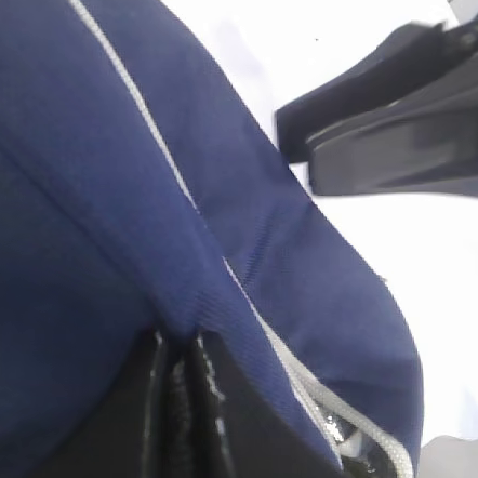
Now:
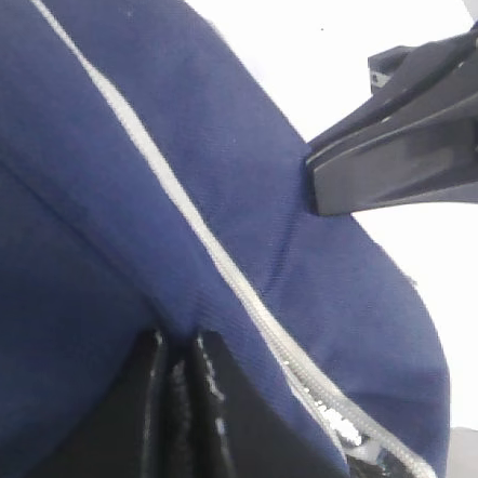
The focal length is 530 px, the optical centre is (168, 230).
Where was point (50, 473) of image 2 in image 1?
on the gripper
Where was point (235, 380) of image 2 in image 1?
on the gripper
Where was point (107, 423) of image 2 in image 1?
on the gripper
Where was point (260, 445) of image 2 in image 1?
on the gripper
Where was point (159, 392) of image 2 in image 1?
on the gripper
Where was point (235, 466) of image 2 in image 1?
on the gripper
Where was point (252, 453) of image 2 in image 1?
on the gripper
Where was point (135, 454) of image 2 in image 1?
on the gripper
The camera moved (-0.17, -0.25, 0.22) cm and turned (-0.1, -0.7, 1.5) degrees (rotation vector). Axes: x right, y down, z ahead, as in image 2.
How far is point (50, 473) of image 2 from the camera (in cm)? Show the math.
In image 1: it moves with the camera, so can't triangulate
Estimated depth ≈ 7.3 cm
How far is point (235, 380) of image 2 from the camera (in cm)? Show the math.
In image 1: it moves with the camera, so can't triangulate
Estimated depth ≈ 10.1 cm
